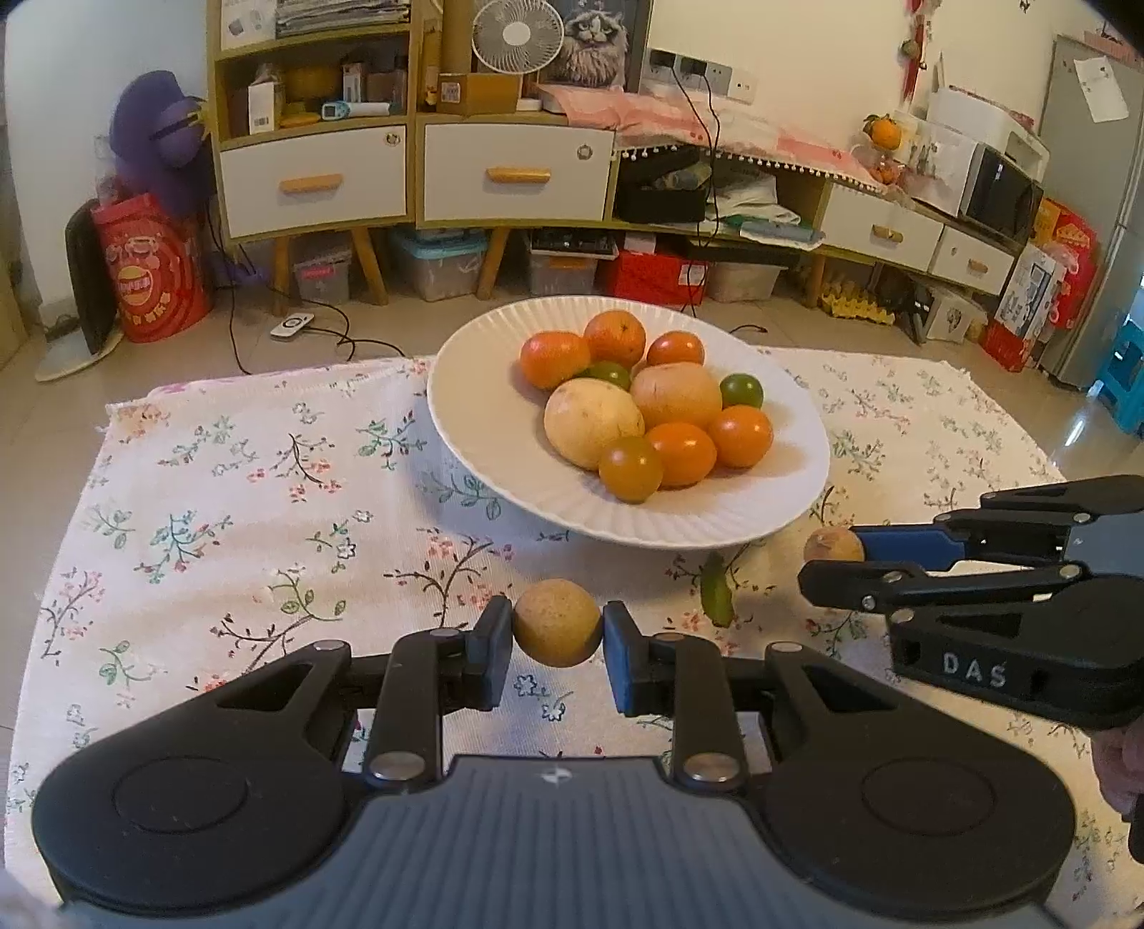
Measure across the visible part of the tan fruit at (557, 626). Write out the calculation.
True span ≈ 2.6 cm
Edges: (557, 578), (557, 667)
Apparent span = 667 - 578 = 89 px
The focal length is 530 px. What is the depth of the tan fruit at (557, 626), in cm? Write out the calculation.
Distance = focal length · true span / apparent span = 530 · 2.6 / 89 = 15.5 cm
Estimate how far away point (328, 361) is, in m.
0.893
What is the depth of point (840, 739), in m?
0.060
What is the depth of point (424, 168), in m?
0.840
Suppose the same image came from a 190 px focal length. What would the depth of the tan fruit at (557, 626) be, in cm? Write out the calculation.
Distance = focal length · true span / apparent span = 190 · 2.6 / 89 = 5.6 cm
